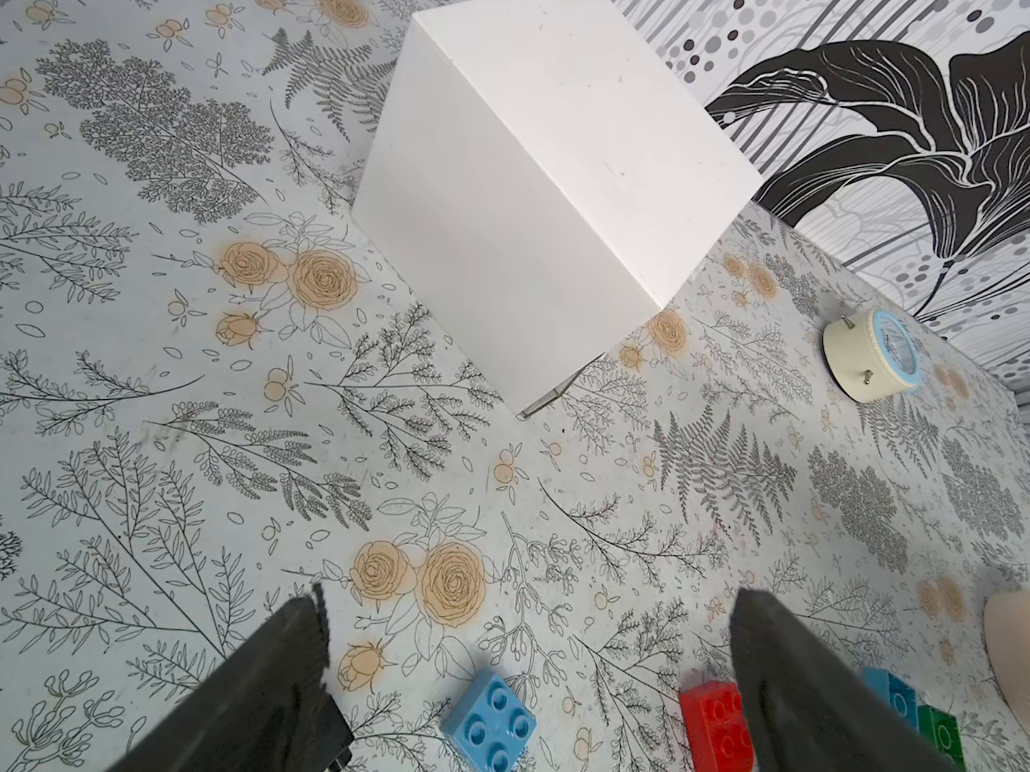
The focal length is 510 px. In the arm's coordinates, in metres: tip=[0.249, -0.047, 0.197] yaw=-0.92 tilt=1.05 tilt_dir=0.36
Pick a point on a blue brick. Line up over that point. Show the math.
Blue brick: pixel (489, 727)
Spot straight below the gripper: (340, 627)
Offset right in the image ~ 0.071 m
Offset up in the image ~ -0.039 m
Image right, in the arm's axes = (cos(yaw), sin(yaw)) = (cos(-0.92), sin(-0.92)) = (0.606, -0.796)
Image up, in the arm's axes = (-sin(yaw), cos(yaw)) = (0.796, 0.606)
Move = offset right * image right + offset up * image up = 0.071 * (0.606, -0.796) + (-0.039) * (0.796, 0.606) = (0.012, -0.080) m
Goal = tip + move = (0.249, -0.047) + (0.012, -0.080) = (0.261, -0.127) m
Distance to move = sqrt(0.012**2 + (-0.080)**2) = 0.081 m
Lined up before moving (within 0.02 m)? 0.081 >= 0.02, so no
